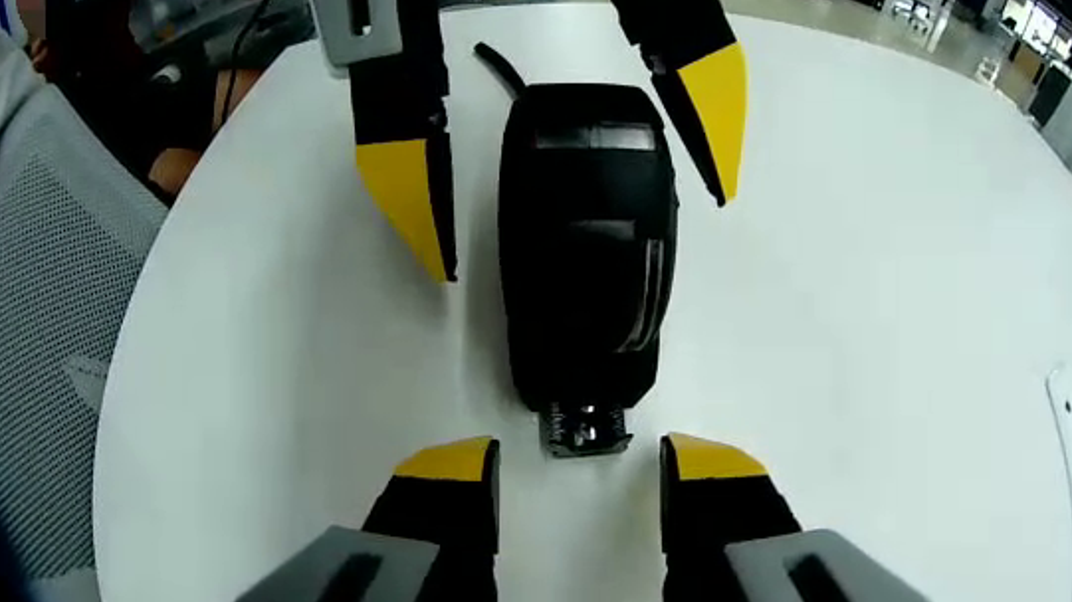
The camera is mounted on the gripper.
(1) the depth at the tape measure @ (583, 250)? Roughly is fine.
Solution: 10 centimetres
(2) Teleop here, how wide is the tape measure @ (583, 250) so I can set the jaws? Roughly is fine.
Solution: 4 centimetres
